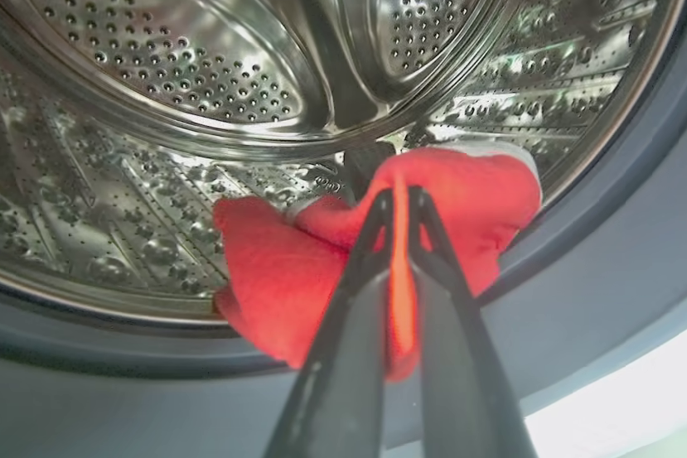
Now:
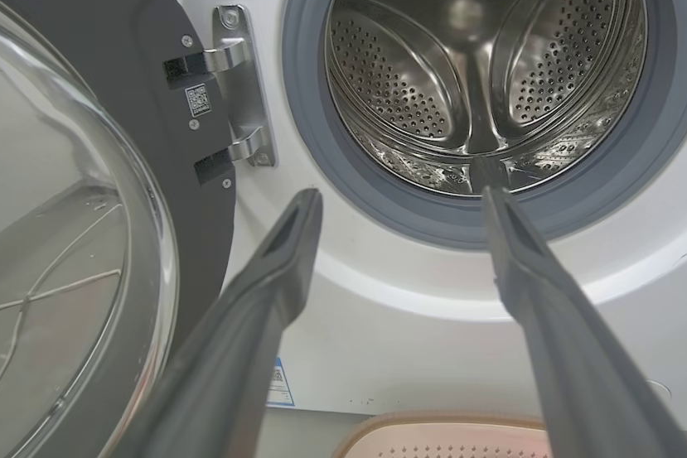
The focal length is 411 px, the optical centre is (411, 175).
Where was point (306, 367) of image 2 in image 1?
out of view
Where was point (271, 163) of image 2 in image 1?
out of view
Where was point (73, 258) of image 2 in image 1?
out of view
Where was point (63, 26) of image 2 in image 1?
out of view
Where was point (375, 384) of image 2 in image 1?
out of view
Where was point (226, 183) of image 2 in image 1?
out of view
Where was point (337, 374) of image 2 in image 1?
out of view
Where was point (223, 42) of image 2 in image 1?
out of view
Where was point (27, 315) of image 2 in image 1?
out of view
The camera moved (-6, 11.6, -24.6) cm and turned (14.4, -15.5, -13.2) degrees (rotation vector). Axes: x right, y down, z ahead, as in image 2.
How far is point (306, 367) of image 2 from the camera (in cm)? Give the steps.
Match in image 1: out of view, so can't triangulate
Estimated depth ≈ 51.3 cm
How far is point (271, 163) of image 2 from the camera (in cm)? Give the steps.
Match in image 1: out of view, so can't triangulate
Estimated depth ≈ 38.4 cm
